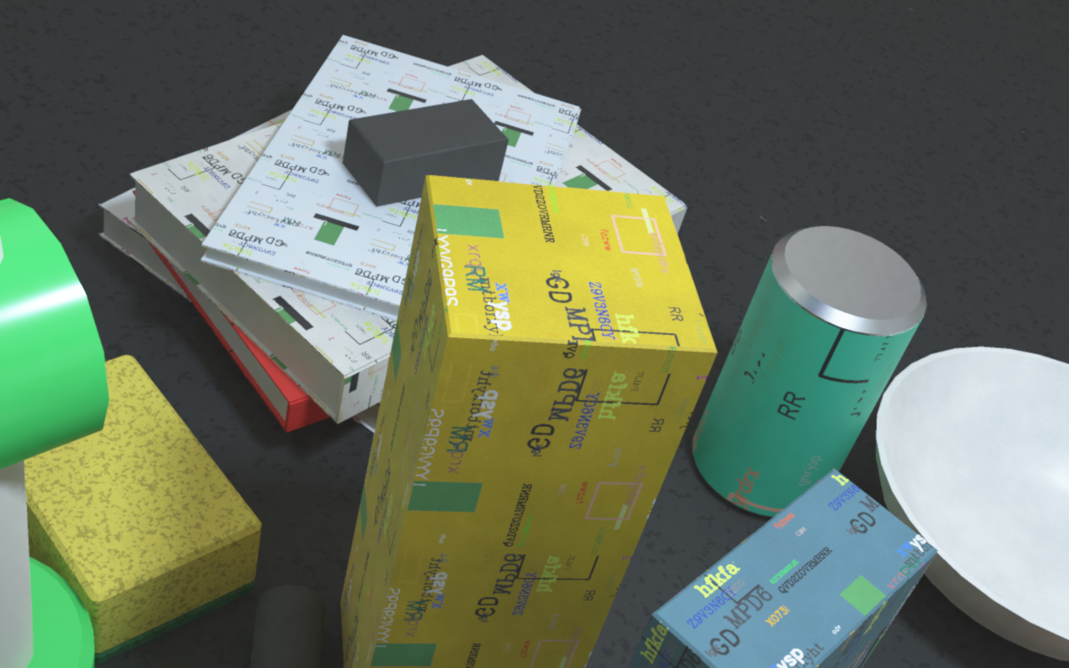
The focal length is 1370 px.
foreground pick, the sponge at [139, 519] vs the box at [422, 149] = The sponge
depth of the can at [806, 366] = 55.2 centimeters
distance between the sponge at [139, 519] and the box at [422, 149] = 20.4 centimeters
measured distance the can at [806, 366] to pixel [671, 180] = 26.8 centimeters
pixel [154, 636] distance from viewpoint = 50.2 centimeters
